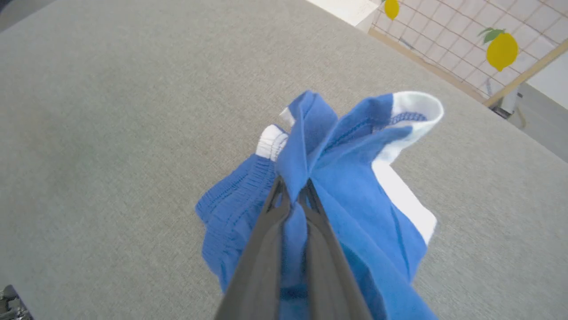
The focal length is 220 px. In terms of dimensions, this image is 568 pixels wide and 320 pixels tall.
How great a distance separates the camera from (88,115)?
23.0cm

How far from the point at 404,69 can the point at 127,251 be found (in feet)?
1.231

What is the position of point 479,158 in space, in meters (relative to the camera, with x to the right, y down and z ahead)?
(0.217, 0.000, 0.238)

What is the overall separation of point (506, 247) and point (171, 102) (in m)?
0.364

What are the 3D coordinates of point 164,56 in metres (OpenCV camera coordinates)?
(-0.146, -0.125, 0.265)

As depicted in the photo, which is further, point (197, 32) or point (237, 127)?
point (197, 32)

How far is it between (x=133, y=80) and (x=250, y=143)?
160 millimetres

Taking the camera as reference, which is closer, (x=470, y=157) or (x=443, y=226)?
(x=443, y=226)

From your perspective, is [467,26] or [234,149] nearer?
[234,149]

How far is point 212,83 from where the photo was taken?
0.823 feet

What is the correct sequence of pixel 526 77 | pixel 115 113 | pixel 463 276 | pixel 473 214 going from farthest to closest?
pixel 526 77 → pixel 115 113 → pixel 473 214 → pixel 463 276

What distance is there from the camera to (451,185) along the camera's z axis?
0.720 feet

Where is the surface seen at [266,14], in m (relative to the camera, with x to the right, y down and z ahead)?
(-0.026, -0.208, 0.313)

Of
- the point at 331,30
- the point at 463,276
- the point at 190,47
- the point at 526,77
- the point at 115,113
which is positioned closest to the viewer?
the point at 463,276

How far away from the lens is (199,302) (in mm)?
171

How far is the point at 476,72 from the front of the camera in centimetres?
64.8

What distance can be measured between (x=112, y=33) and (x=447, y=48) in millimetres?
841

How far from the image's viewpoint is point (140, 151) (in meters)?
0.215

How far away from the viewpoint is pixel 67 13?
0.304m

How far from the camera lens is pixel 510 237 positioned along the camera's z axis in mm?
201

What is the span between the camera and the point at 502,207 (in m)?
0.214

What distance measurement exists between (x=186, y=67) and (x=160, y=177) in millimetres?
137

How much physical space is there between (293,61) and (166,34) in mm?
171
